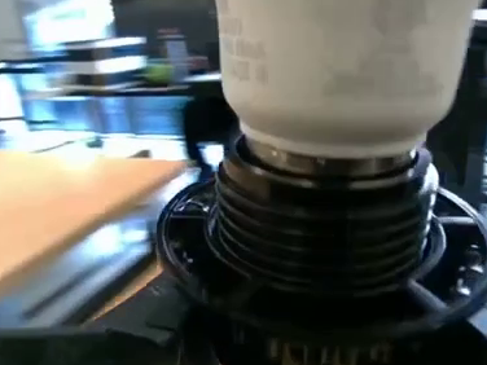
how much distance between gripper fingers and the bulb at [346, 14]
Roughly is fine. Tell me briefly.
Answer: 69mm away.
